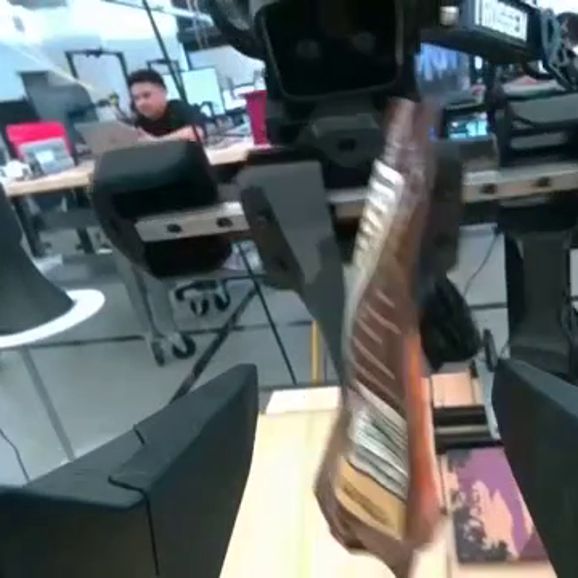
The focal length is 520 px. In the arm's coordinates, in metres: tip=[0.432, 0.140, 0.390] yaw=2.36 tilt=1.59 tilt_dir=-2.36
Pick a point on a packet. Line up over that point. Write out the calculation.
Packet: pixel (374, 479)
Going straight down, the gripper lands at: (409, 520)
Error right in the picture: about -0.007 m
Error up in the picture: about 0.007 m
Picture right, in the arm's axes = (cos(yaw), sin(yaw)) = (cos(2.36), sin(2.36)) = (-0.710, 0.704)
Picture up, in the arm's axes = (-sin(yaw), cos(yaw)) = (-0.704, -0.710)
Move = error right * picture right + error up * picture up = -0.007 * (-0.710, 0.704) + 0.007 * (-0.704, -0.710) = (0.000, -0.010) m
New position = tip + move = (0.432, 0.140) + (0.000, -0.010) = (0.432, 0.130) m
Length of the move = sqrt(0.000^2 + (-0.010)^2) = 0.010 m
Lined up to begin with (within 0.02 m)? 0.010 < 0.02, so yes
